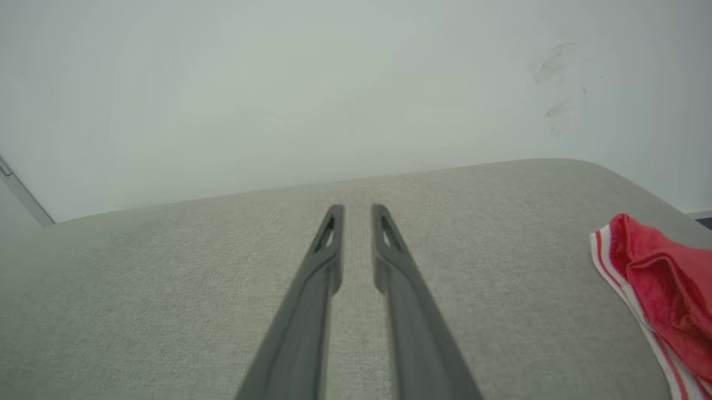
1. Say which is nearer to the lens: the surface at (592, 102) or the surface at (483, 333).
the surface at (483, 333)
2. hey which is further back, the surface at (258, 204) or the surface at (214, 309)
the surface at (258, 204)
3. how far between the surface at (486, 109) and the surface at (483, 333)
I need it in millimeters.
about 479 millimeters
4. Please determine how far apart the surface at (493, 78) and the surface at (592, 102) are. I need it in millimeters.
about 208 millimeters
